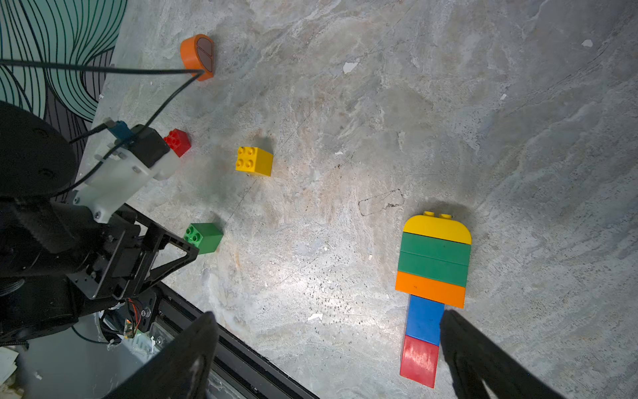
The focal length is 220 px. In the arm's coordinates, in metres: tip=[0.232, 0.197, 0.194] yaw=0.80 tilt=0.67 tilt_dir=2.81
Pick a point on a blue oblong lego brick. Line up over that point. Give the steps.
Blue oblong lego brick: pixel (424, 311)
Spot straight below the gripper: (376, 262)
Offset right in the image ≈ 0.050 m
Offset up in the image ≈ -0.038 m
Image right, in the arm's axes = (cos(yaw), sin(yaw)) = (cos(0.80), sin(0.80)) = (0.697, 0.717)
Image up, in the arm's axes = (-sin(yaw), cos(yaw)) = (-0.717, 0.697)
Move = offset right × image right + offset up × image up = 0.050 × (0.697, 0.717) + (-0.038) × (-0.717, 0.697) = (0.062, 0.009) m
Goal = tip + move = (0.232, 0.197) + (0.062, 0.009) = (0.294, 0.206) m
Length of the move = √(0.062² + 0.009²) = 0.063 m
Lined up to begin with (within 0.02 m)? 0.063 ≥ 0.02, so no
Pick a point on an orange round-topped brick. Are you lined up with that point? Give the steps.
Orange round-topped brick: pixel (196, 49)
Spot straight below the gripper: (376, 262)
Offset right in the image ≈ -0.276 m
Offset up in the image ≈ 0.307 m
Image right, in the arm's axes = (cos(yaw), sin(yaw)) = (cos(0.80), sin(0.80)) = (0.697, 0.717)
Image up, in the arm's axes = (-sin(yaw), cos(yaw)) = (-0.717, 0.697)
Move = offset right × image right + offset up × image up = -0.276 × (0.697, 0.717) + 0.307 × (-0.717, 0.697) = (-0.412, 0.016) m
Goal = tip + move = (0.232, 0.197) + (-0.412, 0.016) = (-0.180, 0.213) m
Length of the move = √((-0.412)² + 0.016²) = 0.412 m
Lined up (within 0.02 m)? 0.412 ≥ 0.02, so no
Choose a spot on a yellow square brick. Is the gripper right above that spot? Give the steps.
Yellow square brick: pixel (253, 158)
Spot straight below the gripper: (376, 262)
Offset right in the image ≈ -0.159 m
Offset up in the image ≈ 0.127 m
Image right, in the arm's axes = (cos(yaw), sin(yaw)) = (cos(0.80), sin(0.80)) = (0.697, 0.717)
Image up, in the arm's axes = (-sin(yaw), cos(yaw)) = (-0.717, 0.697)
Move = offset right × image right + offset up × image up = -0.159 × (0.697, 0.717) + 0.127 × (-0.717, 0.697) = (-0.202, -0.025) m
Goal = tip + move = (0.232, 0.197) + (-0.202, -0.025) = (0.030, 0.172) m
Length of the move = √((-0.202)² + (-0.025)²) = 0.204 m
Lined up (within 0.02 m)? 0.204 ≥ 0.02, so no
